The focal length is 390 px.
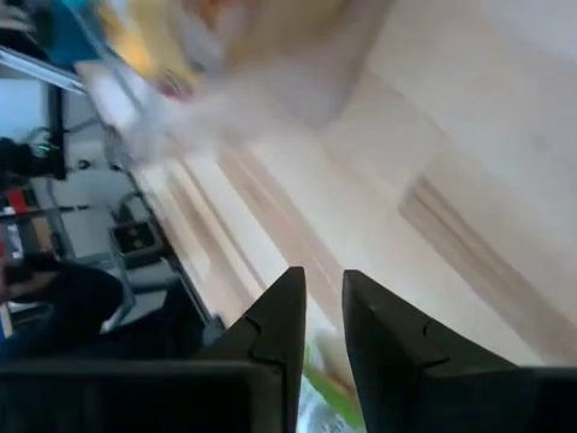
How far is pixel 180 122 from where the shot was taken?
1.157 feet

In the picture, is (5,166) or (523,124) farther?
(5,166)

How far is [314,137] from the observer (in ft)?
0.74

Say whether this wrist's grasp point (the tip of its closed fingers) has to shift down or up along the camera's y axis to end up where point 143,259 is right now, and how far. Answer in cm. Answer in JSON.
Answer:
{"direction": "down", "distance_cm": 2.6}

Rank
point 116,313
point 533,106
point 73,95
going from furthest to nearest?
point 116,313 > point 73,95 > point 533,106

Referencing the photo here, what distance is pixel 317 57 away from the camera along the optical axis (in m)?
0.21

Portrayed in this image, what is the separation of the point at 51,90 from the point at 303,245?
2.170 feet

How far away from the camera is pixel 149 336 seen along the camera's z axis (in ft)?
2.85

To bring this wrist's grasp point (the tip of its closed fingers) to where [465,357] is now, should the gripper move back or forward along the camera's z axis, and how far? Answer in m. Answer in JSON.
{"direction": "back", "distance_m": 0.050}

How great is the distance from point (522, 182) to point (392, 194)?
0.06m

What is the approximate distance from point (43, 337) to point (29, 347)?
0.03 m

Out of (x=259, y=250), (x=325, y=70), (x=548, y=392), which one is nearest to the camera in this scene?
(x=548, y=392)

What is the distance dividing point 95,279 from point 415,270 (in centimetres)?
84.5

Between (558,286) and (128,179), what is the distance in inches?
18.77

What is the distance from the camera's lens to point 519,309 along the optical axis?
0.494ft

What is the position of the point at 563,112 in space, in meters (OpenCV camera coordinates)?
(0.092, -0.035, 0.130)

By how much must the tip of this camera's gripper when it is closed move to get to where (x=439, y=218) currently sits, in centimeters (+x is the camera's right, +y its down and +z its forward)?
(5.6, -1.8, 6.3)

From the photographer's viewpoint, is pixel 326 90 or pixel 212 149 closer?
pixel 326 90

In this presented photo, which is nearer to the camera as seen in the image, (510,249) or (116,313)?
(510,249)

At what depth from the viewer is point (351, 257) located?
21.8 cm

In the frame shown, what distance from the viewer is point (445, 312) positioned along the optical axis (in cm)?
17.6

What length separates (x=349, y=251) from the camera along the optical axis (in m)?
0.22

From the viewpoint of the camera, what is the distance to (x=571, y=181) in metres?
0.13

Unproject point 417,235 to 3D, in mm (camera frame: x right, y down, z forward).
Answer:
(60, 9, 182)

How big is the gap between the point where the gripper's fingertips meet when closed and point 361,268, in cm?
10.9

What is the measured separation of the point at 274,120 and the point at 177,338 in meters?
0.74

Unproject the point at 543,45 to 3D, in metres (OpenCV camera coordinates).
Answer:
(0.087, -0.058, 0.132)
